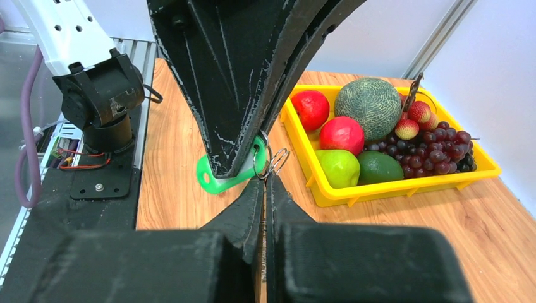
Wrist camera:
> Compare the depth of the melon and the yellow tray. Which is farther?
the melon
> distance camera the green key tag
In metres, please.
0.140 m
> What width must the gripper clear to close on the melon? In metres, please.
0.114 m
